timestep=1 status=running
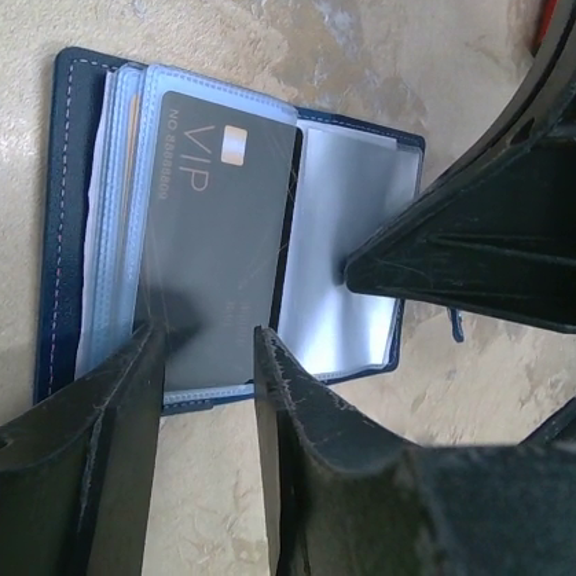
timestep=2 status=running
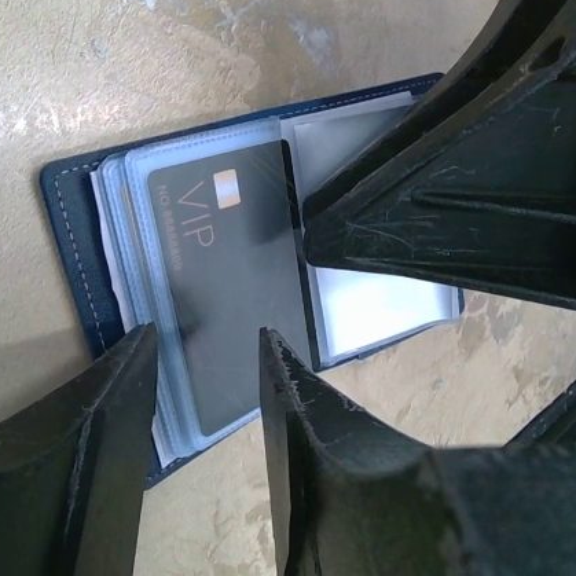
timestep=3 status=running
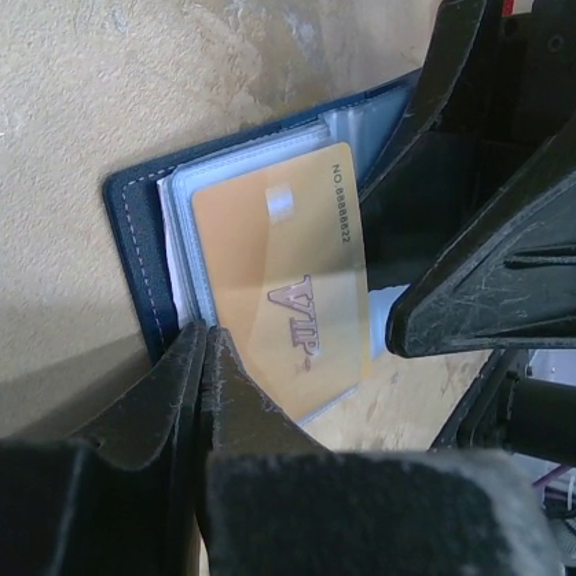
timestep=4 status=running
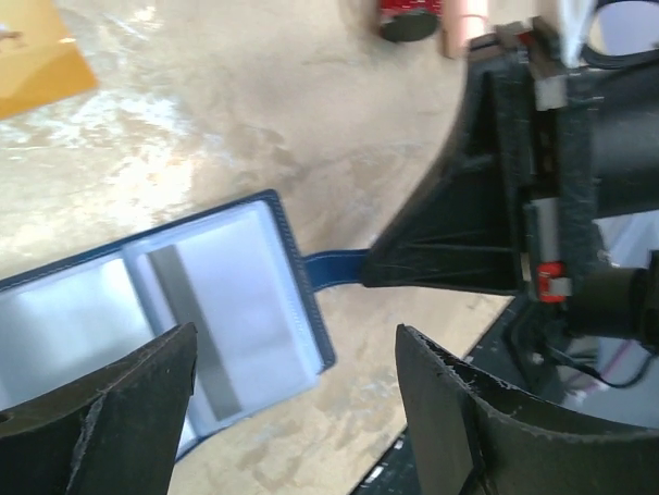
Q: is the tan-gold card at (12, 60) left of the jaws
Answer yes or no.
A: yes
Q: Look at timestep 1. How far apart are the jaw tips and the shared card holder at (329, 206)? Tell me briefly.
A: Around 7.7 cm, I'd say.
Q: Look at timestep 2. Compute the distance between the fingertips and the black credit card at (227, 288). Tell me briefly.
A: I'd put it at 2.2 cm.
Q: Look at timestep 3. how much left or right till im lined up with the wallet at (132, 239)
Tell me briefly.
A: About 1.7 cm to the left.
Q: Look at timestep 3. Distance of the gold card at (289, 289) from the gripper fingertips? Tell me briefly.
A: Around 2.9 cm, I'd say.
